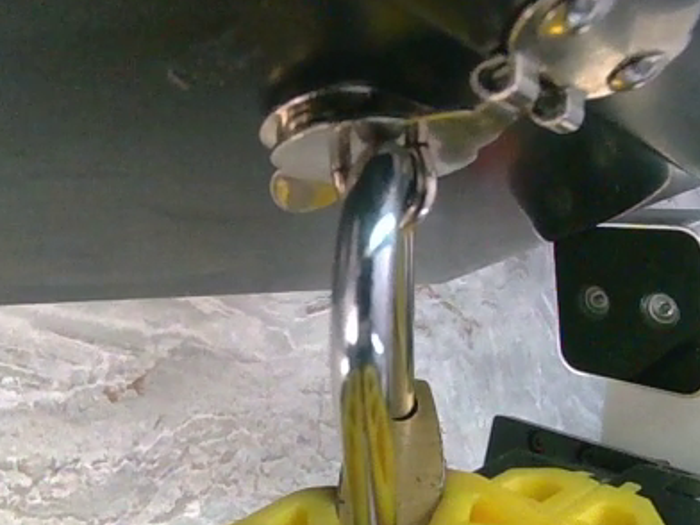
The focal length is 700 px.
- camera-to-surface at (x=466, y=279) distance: 32.4 cm
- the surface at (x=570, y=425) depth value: 45.0 cm
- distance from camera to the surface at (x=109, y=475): 16.7 cm
